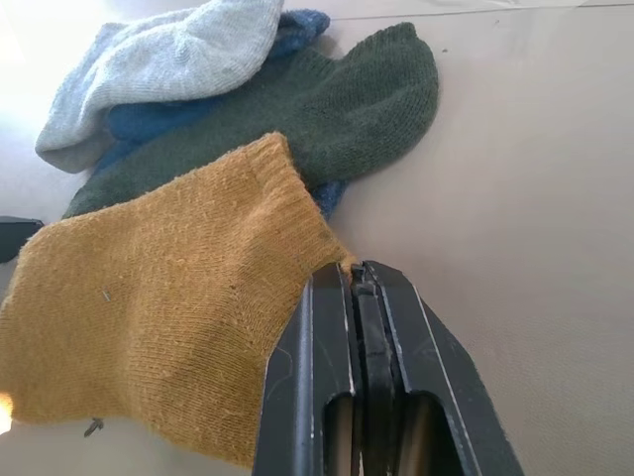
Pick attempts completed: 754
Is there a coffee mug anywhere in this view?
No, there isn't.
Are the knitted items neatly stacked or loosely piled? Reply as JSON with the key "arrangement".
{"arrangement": "loosely piled"}
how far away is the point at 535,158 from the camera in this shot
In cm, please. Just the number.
12
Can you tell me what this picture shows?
A dark gripper reaches toward a loose pile of knitted socks in mustard, dark green, blue and light grey on a pale surface.
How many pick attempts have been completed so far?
So far, 754 pick attempts have been completed.
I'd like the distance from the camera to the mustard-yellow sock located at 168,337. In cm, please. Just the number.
10
